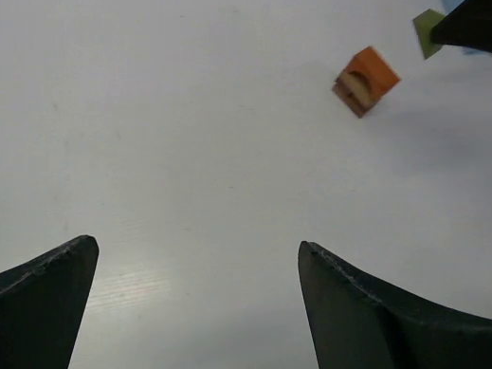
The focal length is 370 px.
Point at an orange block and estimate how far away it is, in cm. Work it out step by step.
Pixel: (366, 81)
Edge pixels: (343, 100), (384, 61)
Size in the image = √((384 − 343)² + (100 − 61)²) = 57 px
True size ≈ 7.4 cm
Depth = focal length × true size / size in the image = 370 × 7.4 / 57 = 48.0 cm
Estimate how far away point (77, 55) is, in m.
0.499
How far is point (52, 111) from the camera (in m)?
0.472
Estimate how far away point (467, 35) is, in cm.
29.3
